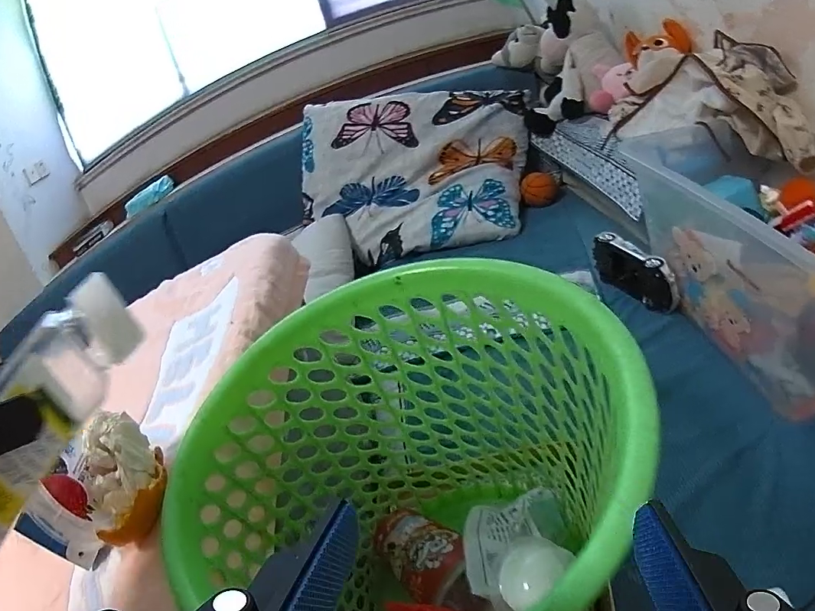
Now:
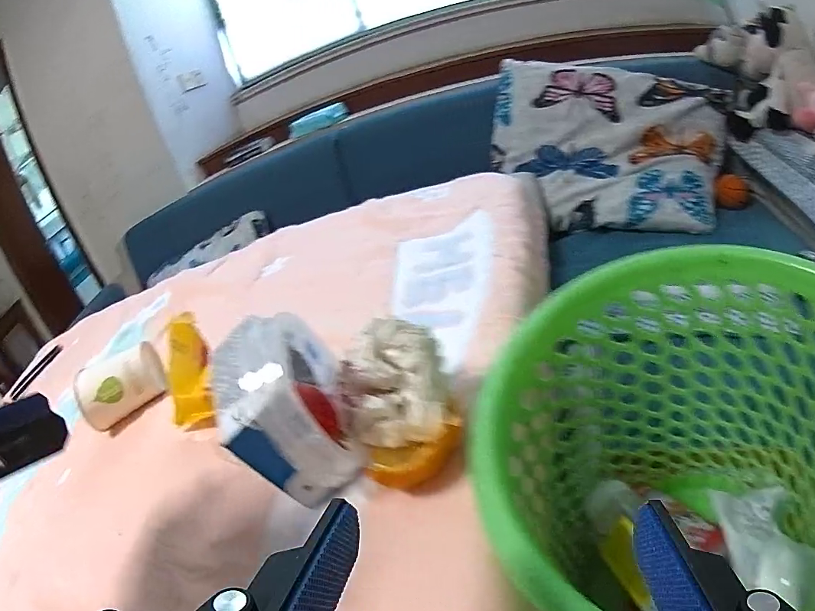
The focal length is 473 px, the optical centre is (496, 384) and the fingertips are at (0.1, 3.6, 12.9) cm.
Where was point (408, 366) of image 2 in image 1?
[113, 447]
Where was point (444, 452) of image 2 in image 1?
[151, 509]
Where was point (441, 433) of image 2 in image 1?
[139, 497]
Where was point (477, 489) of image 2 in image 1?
[163, 538]
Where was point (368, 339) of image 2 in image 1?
[87, 432]
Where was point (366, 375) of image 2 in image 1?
[90, 460]
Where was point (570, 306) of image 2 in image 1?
[256, 360]
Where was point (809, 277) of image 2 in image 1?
[487, 276]
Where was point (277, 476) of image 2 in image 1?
[59, 549]
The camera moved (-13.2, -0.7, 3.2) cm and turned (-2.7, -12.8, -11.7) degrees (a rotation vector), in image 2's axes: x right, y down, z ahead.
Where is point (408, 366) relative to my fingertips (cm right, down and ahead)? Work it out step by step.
In image 1: (113, 447)
Lens distortion: too large to triangulate
Depth by eye ≈ 21.7 cm
Right of the camera = (x - centre x) × depth / focal length = (408 - 496) × 21.7 / 473 = -4.0 cm
Down from the camera = (y - centre y) × depth / focal length = (366 - 384) × 21.7 / 473 = -0.8 cm
Offset = (right, down, depth) - fingertips = (-4.0, -0.8, 21.7) - (0.1, 3.6, 12.9) = (-4.1, -4.4, 8.8) cm
Between the fingers? no
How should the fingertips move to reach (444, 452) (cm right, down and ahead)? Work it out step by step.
In image 1: (151, 509)
Lens distortion: too large to triangulate
Depth by eye ≈ 21.7 cm
Right of the camera = (x - centre x) × depth / focal length = (444 - 496) × 21.7 / 473 = -2.4 cm
Down from the camera = (y - centre y) × depth / focal length = (452 - 384) × 21.7 / 473 = 3.1 cm
Offset = (right, down, depth) - fingertips = (-2.4, 3.1, 21.7) - (0.1, 3.6, 12.9) = (-2.5, -0.5, 8.8) cm
Between the fingers? no
